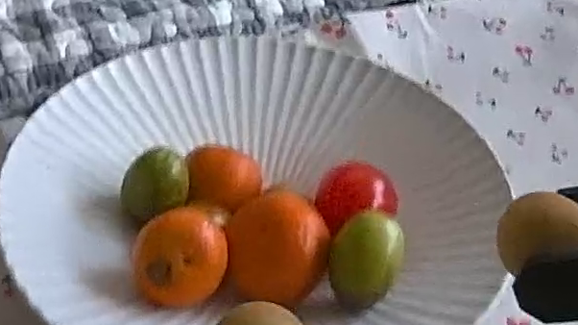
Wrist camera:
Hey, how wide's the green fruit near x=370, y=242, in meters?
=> 0.027 m
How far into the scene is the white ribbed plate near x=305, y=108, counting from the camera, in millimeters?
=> 351 mm
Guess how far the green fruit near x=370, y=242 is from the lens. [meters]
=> 0.255 m
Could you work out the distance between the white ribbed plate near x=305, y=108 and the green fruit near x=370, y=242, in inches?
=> 4.5 in
